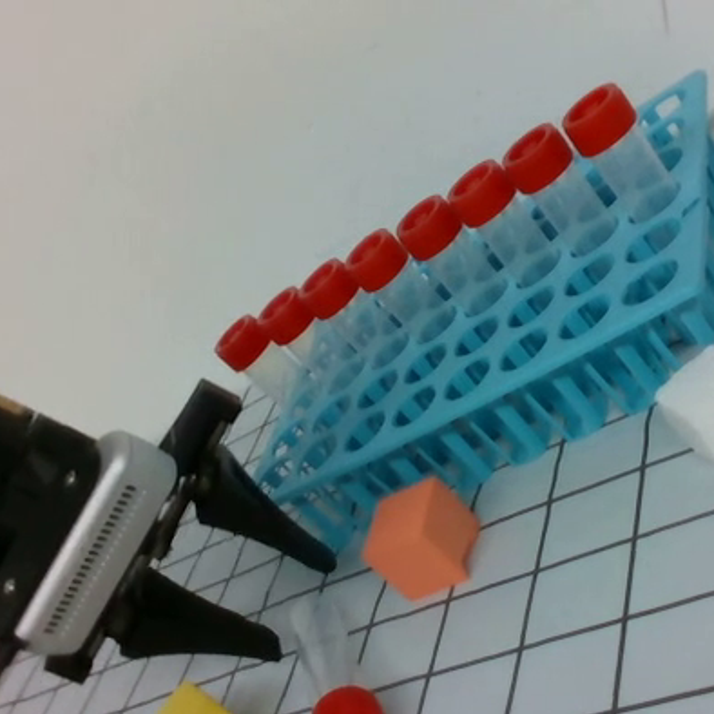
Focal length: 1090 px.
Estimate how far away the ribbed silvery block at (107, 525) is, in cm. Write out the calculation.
Actual span ≈ 8.6 cm
Opposite edges: (51, 655), (144, 441)
Span in the image = √((144 − 51)² + (655 − 441)²) = 233 px
Depth = focal length × actual span ÷ span in the image = 1090 × 8.6 ÷ 233 = 40.2 cm
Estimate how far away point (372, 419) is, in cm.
53.8
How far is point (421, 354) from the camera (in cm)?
54.5
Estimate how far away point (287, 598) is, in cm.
58.0
